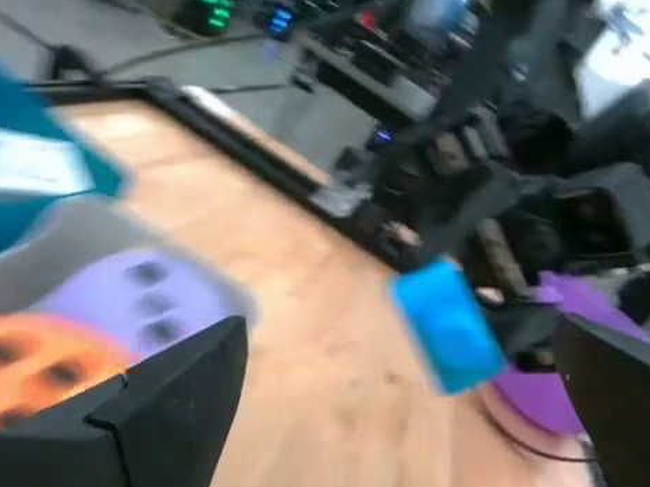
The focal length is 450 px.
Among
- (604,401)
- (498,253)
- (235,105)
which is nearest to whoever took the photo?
(604,401)

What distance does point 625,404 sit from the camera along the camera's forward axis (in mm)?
77

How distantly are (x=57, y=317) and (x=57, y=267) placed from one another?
9.8 centimetres

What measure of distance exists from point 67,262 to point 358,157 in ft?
10.775

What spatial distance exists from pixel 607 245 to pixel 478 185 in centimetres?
8.6

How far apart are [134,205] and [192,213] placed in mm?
59

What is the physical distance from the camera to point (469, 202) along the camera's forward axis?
0.821 ft

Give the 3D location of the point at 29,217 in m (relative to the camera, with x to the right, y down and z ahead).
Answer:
(-0.182, -0.016, 0.291)

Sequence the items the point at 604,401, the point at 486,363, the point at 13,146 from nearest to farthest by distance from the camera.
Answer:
1. the point at 604,401
2. the point at 486,363
3. the point at 13,146

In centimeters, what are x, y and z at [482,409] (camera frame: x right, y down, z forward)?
(17.0, 18.0, 47.1)

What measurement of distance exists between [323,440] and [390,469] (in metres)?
0.060

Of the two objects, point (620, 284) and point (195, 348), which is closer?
point (195, 348)

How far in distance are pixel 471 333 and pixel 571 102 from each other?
27.5 cm

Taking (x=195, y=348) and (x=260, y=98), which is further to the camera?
(x=260, y=98)

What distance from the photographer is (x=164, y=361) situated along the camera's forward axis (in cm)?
8.2

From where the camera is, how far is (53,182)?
0.320 m

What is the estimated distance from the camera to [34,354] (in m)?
0.188

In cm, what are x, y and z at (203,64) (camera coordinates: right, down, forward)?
(-95.0, -141.4, 364.8)

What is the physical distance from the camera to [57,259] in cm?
29.6

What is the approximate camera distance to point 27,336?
194 mm

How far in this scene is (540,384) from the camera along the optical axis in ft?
1.536

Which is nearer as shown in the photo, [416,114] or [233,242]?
[233,242]

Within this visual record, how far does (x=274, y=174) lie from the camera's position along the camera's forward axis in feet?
2.088
